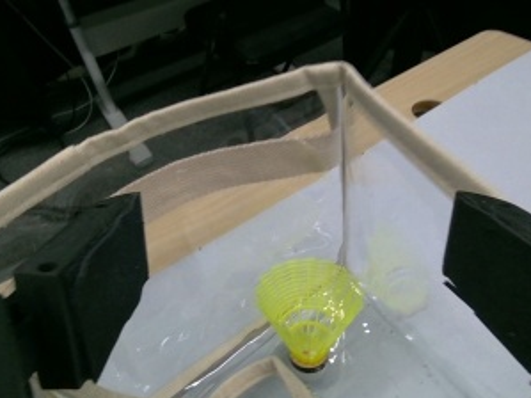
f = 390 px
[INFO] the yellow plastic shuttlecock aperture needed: 2.3 in
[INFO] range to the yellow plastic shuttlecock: 9.7 in
